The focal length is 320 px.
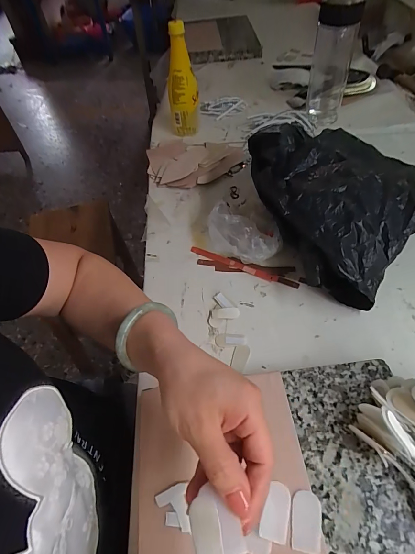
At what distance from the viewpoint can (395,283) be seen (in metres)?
0.451

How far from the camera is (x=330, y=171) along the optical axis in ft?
1.389

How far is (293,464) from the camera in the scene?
303mm

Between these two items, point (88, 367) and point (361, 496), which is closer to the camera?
point (361, 496)

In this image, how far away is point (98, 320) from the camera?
321 millimetres

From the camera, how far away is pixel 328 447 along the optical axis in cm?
31.2

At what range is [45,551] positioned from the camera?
0.624 ft

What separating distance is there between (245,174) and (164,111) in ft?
1.086

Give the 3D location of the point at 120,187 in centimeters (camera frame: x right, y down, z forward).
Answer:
(-49.1, -50.7, 179.8)

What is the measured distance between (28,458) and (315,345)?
32.5 cm

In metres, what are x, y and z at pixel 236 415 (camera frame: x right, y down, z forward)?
(0.020, 0.095, 0.217)

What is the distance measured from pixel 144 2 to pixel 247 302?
1.787m

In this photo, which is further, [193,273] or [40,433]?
[193,273]

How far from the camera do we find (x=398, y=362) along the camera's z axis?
0.389 meters

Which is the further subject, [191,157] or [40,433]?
[191,157]

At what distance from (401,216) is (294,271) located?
0.153m

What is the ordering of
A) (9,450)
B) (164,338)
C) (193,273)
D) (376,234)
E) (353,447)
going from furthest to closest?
1. (193,273)
2. (376,234)
3. (353,447)
4. (164,338)
5. (9,450)

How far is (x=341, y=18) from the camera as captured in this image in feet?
1.954

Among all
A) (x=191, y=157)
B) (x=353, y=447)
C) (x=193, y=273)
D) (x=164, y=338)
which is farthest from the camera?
(x=191, y=157)

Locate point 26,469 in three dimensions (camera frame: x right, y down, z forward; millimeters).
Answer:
(-112, 119, 196)

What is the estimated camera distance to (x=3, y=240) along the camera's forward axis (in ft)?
1.013

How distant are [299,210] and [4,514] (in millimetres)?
384

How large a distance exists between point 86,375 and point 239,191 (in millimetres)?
394
